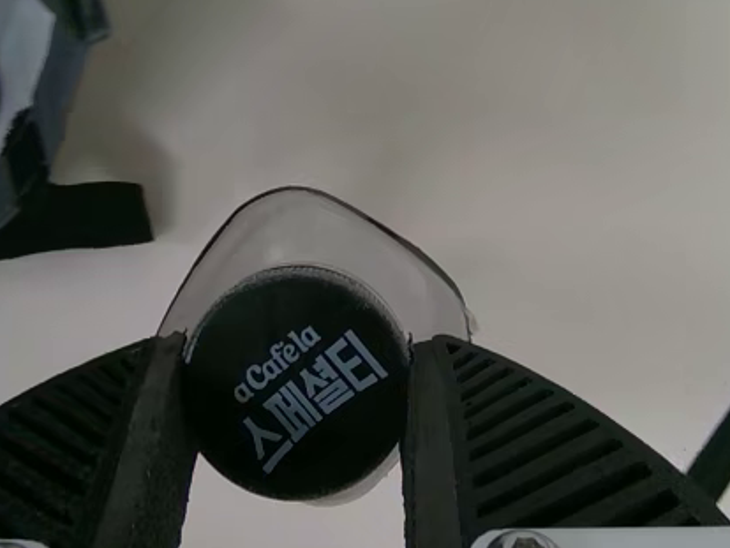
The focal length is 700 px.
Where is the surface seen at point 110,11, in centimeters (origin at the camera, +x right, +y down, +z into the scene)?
(-13.5, -13.9, 36.8)

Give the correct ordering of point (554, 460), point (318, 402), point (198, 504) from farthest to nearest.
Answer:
1. point (198, 504)
2. point (318, 402)
3. point (554, 460)

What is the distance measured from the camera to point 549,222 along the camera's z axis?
1.127ft

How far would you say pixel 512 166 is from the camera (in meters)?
0.349

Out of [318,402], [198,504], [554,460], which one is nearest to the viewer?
[554,460]

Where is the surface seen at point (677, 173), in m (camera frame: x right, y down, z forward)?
(0.155, -0.049, 0.348)

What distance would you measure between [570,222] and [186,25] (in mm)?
222

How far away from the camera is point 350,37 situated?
363 mm

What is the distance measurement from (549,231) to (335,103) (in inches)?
4.91

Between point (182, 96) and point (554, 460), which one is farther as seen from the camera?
point (182, 96)

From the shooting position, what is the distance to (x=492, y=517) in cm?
7.6

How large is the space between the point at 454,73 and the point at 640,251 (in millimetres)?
129

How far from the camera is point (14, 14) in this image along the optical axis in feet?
0.988

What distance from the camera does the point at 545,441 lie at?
0.088 metres

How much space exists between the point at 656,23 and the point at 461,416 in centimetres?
33.5

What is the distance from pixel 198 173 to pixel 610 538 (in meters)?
0.314

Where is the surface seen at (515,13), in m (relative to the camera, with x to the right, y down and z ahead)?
(0.077, -0.134, 0.364)

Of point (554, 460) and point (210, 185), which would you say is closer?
point (554, 460)

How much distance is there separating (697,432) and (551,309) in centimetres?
8.9

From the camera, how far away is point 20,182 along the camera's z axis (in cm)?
29.3

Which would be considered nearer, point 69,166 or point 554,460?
point 554,460

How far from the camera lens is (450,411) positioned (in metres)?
0.095

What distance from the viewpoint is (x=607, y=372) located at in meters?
0.329
